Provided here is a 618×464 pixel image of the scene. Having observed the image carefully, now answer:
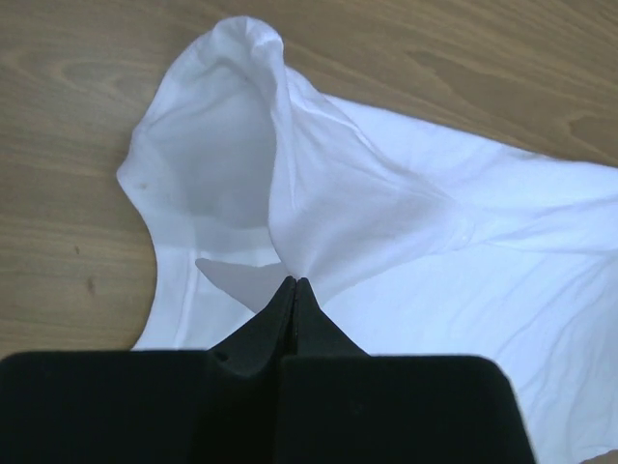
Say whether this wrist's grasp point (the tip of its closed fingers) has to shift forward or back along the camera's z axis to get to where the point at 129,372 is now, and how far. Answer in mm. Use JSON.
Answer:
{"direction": "back", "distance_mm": 116}

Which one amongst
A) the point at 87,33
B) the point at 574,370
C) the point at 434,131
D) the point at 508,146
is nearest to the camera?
the point at 87,33

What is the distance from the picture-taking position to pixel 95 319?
0.255 meters

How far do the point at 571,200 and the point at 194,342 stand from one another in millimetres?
367

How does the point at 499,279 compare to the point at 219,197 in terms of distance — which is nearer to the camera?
the point at 219,197

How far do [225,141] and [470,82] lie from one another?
0.684ft

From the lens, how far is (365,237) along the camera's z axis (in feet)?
0.900

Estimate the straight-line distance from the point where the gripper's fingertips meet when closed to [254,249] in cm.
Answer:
11.9

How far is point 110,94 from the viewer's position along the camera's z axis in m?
0.228

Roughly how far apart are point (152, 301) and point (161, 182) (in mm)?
85

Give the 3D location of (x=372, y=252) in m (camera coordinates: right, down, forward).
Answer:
(0.044, 0.012, 0.278)

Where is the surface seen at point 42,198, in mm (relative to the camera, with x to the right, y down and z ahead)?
(-165, -23, 229)

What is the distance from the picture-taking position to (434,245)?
314 mm

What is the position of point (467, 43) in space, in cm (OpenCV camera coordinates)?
(12.5, -15.5, 29.9)

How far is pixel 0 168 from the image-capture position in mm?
218

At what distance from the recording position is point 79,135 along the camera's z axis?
0.227 metres

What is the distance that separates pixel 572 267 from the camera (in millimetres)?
400

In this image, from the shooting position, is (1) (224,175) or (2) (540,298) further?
(2) (540,298)

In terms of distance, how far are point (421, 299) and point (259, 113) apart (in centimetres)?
21.5

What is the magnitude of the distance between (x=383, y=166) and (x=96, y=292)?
22.2 cm

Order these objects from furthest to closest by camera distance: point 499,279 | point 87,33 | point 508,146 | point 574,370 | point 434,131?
point 574,370 → point 499,279 → point 508,146 → point 434,131 → point 87,33

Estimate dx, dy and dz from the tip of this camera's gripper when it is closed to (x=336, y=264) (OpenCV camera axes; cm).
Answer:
(2.4, 0.0, 11.3)

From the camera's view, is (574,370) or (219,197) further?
(574,370)

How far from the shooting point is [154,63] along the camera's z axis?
231 millimetres

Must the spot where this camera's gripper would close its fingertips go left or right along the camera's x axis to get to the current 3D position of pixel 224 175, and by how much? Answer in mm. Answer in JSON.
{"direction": "left", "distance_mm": 51}

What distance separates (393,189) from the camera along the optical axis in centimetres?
29.2
